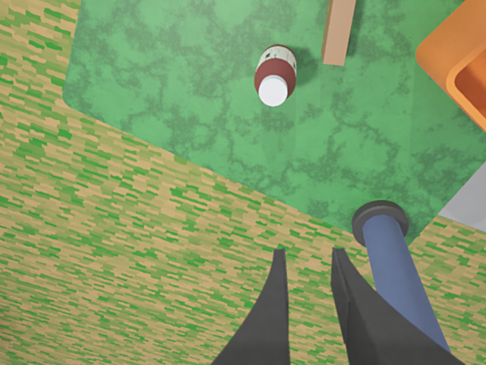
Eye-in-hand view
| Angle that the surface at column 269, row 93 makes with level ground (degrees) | 0 |
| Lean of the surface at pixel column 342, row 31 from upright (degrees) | 90 |
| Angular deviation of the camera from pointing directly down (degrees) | 32 |
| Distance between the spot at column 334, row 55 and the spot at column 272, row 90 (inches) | 4 |
